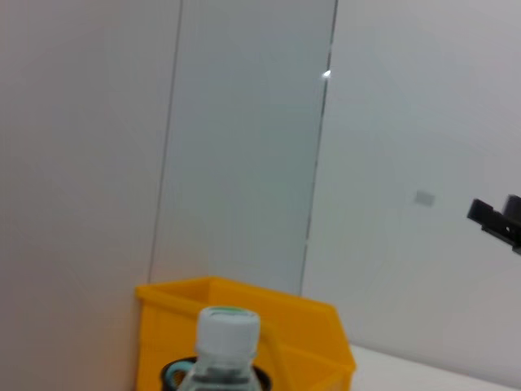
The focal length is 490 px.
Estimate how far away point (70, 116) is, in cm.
45.9
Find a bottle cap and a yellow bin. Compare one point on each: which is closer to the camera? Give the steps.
Bottle cap: pixel (229, 330), depth: about 23.7 cm
Yellow bin: pixel (304, 353), depth: about 58.0 cm
Compare the depths: 23.7 < 58.0
Answer: bottle cap
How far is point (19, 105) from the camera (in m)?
0.42
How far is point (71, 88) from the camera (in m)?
0.46
